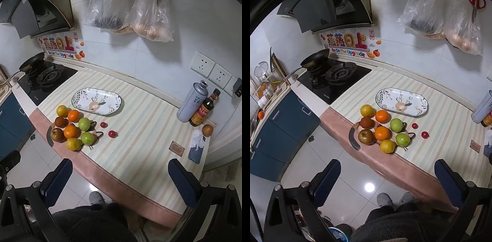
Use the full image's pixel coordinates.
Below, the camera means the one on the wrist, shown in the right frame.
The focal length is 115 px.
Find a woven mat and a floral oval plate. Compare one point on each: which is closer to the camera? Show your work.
Woven mat: at (354, 128), depth ~ 53.4 cm
Floral oval plate: at (384, 92), depth ~ 62.2 cm
Depths: 53.4 < 62.2
Answer: woven mat
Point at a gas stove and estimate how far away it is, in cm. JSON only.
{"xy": [337, 78], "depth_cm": 69.9}
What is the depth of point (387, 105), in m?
0.586
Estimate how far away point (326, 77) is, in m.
0.675
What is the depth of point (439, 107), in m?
0.585
